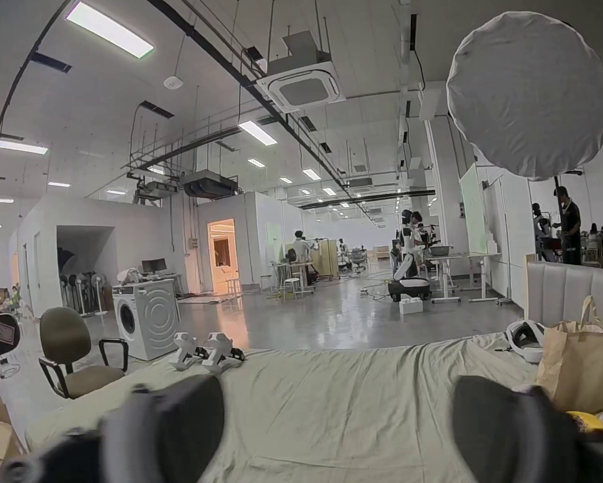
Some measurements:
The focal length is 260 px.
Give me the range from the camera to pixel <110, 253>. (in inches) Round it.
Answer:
The distance from the camera to pixel <110, 253> is 249 inches.
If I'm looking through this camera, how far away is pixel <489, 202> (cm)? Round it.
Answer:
In this image, the depth of pixel <489, 202> is roughly 354 centimeters.
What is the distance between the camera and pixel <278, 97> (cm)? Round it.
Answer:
From where the picture was taken, pixel <278, 97> is about 355 centimeters away.
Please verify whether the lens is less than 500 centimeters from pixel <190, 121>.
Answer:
No
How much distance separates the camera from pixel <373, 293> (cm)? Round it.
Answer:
The z-distance from the camera to pixel <373, 293> is 534 centimeters.
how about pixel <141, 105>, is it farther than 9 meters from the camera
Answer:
No
